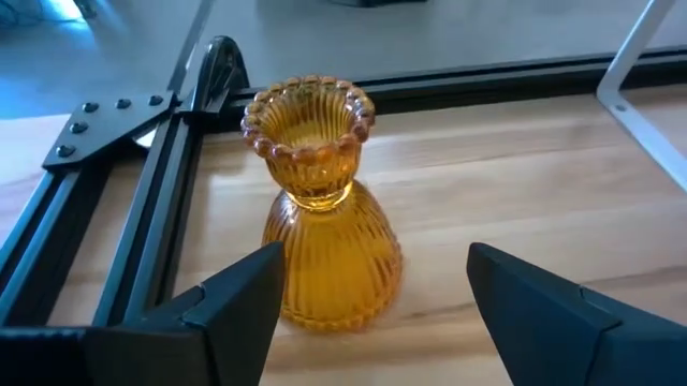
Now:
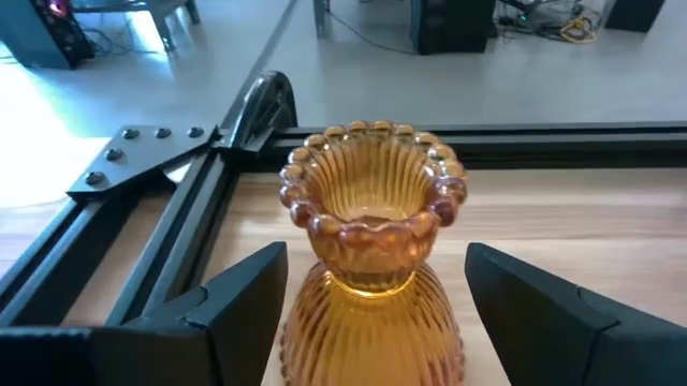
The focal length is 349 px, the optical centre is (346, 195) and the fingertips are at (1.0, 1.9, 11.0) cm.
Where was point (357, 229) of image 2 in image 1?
[303, 150]
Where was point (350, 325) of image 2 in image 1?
[310, 234]
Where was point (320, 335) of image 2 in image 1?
[289, 247]
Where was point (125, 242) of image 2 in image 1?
[107, 206]
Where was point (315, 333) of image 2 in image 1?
[284, 248]
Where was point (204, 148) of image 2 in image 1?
[166, 114]
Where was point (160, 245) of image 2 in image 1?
[143, 203]
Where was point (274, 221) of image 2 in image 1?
[240, 173]
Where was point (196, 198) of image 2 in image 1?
[169, 159]
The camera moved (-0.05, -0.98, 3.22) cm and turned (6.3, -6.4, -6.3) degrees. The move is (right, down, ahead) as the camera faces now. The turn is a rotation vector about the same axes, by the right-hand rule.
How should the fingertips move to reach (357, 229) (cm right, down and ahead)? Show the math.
In image 1: (303, 150)
Lens distortion: small
With the camera's turn undone = (303, 150) rotated by (-6.3, 6.4, 6.3) degrees = (345, 187)
Shift in y = 187 - 229 = -42 px
Pixels from centre = 187 - 195 = -8 px
Depth = (focal length × move down - pixels from centre × move ahead) / shift = (349 × (-0.98) - (-8) × 3.22) / (-42) = (-342.02 - (-25.76)) / (-42) = -316.26 / (-42) = 7.5 cm
Right of the camera = (x - centre x) × depth / focal length = (357 - 346) × 7.5 / 349 = 0.2 cm
Down from the camera = (y - centre y) × depth / focal length = (229 - 195) × 7.5 / 349 = 0.7 cm
Offset = (right, down, depth) - fingertips = (0.2, 0.7, 7.5) - (1.0, 1.9, 11.0) = (-0.8, -1.2, -3.5) cm
Between the fingers? no
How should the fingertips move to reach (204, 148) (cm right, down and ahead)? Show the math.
In image 1: (166, 114)
Lens distortion: small
With the camera's turn undone = (166, 114) rotated by (-6.3, 6.4, 6.3) degrees = (223, 141)
Shift in x = 223 - 204 = 19 px
Pixels from centre = 223 - 346 = -123 px
Depth = (focal length × move right - pixels from centre × move ahead) / shift = (349 × (-0.05) - (-123) × 3.22) / 19 = (-17.45 - (-396.06)) / 19 = 378.61 / 19 = 19.9 cm
Right of the camera = (x - centre x) × depth / focal length = (204 - 346) × 19.9 / 349 = -8.1 cm
Down from the camera = (y - centre y) × depth / focal length = (148 - 195) × 19.9 / 349 = -2.7 cm
Offset = (right, down, depth) - fingertips = (-8.1, -2.7, 19.9) - (1.0, 1.9, 11.0) = (-9.1, -4.6, 8.9) cm
Between the fingers? no
